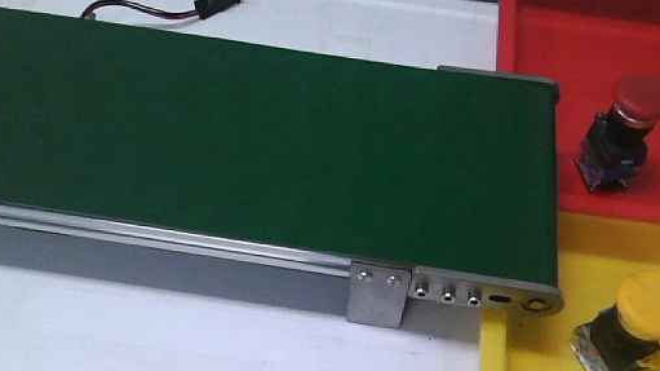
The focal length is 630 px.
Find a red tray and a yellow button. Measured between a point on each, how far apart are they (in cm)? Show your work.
Red tray: pixel (583, 32), depth ≈ 53.9 cm
Yellow button: pixel (655, 308), depth ≈ 32.6 cm
Gap in the image plane ≈ 22.4 cm
Depth gap = 53.9 - 32.6 = 21.3 cm
Total distance = sqrt(gap in the image plane^2 + depth gap^2) = sqrt(22.4^2 + 21.3^2) = 30.9 cm
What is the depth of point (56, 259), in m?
0.41
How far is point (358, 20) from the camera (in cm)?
53.7
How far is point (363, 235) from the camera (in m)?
0.35
